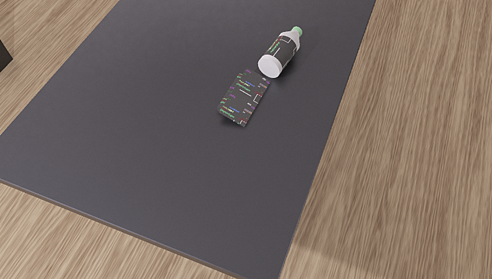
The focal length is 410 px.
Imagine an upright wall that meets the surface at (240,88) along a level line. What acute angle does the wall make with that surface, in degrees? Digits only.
72
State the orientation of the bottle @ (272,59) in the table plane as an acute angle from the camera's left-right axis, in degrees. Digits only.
59
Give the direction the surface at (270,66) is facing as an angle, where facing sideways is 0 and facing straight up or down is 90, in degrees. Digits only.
0
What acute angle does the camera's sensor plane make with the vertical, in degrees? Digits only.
56
